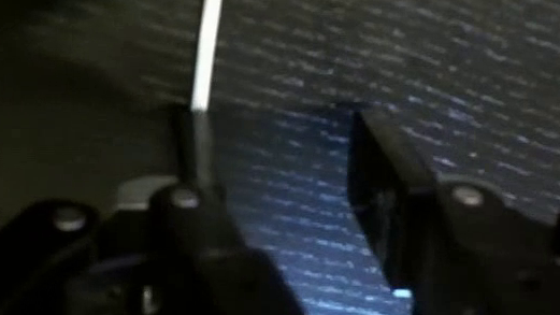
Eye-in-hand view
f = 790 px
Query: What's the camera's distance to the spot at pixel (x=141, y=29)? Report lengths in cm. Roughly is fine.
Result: 16 centimeters
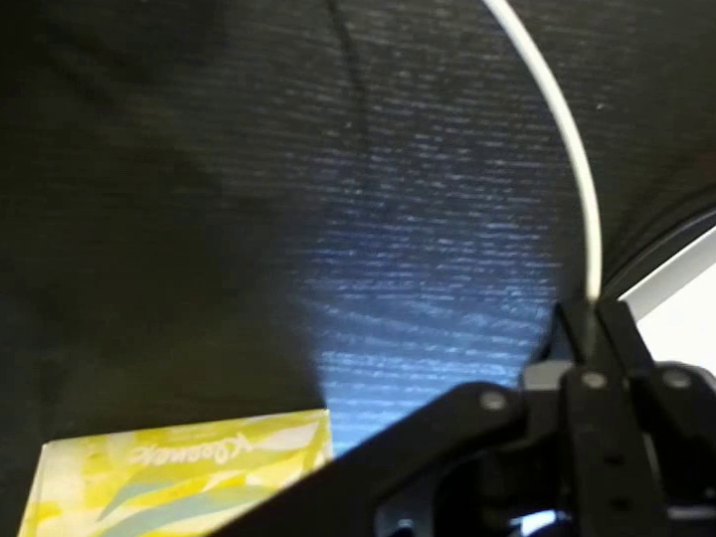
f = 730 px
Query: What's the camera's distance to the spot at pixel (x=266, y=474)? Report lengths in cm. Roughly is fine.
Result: 29 centimeters
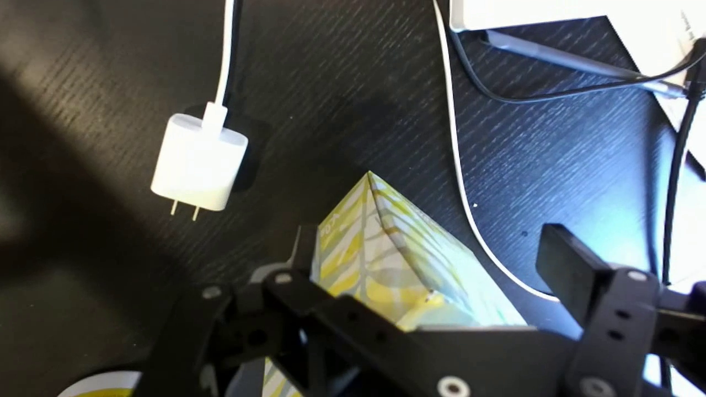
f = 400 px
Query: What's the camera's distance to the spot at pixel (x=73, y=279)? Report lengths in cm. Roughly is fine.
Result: 27 centimeters
